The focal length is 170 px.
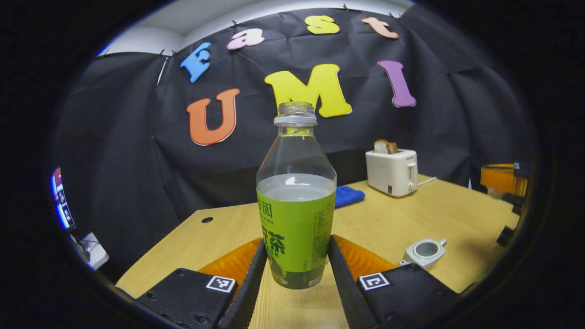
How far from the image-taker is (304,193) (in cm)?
9.7

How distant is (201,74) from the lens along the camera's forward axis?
0.64m

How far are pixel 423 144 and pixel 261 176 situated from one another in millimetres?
820

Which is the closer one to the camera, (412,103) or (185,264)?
(185,264)

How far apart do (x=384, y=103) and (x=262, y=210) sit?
0.75 meters

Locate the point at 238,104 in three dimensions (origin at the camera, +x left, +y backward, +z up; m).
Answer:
(0.233, -0.634, 0.300)

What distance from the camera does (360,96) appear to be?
604mm

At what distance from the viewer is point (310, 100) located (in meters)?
0.61

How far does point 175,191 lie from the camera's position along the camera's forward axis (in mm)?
667

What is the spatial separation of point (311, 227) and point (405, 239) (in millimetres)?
301

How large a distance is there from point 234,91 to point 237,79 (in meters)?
0.08

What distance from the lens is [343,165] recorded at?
64.0 centimetres

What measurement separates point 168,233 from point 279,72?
3.367 ft

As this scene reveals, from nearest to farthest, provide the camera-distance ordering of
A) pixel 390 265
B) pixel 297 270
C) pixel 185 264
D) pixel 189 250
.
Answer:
1. pixel 390 265
2. pixel 297 270
3. pixel 185 264
4. pixel 189 250

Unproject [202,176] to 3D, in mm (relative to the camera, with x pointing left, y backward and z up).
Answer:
(413, -659, -56)

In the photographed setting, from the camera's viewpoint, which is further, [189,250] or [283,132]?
[189,250]

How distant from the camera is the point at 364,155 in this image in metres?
0.64

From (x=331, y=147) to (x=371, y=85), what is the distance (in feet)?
1.30

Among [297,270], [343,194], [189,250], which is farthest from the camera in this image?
[343,194]

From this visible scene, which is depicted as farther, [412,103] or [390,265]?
[412,103]

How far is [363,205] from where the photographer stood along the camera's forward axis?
455 millimetres

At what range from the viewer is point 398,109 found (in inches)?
23.25

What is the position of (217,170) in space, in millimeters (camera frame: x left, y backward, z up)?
(326, -651, -27)
